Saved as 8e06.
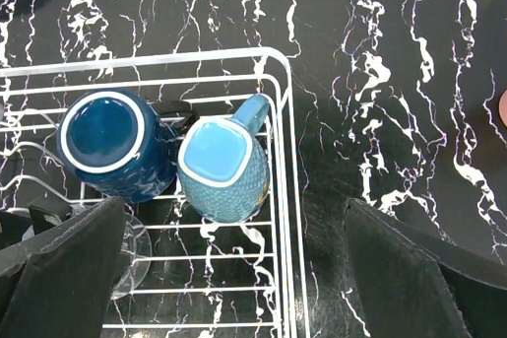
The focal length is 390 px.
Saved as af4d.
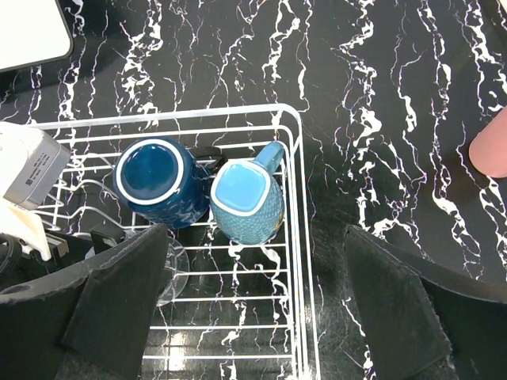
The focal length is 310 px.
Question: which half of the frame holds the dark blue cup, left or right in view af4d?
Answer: Left

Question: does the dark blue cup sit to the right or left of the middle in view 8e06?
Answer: Left

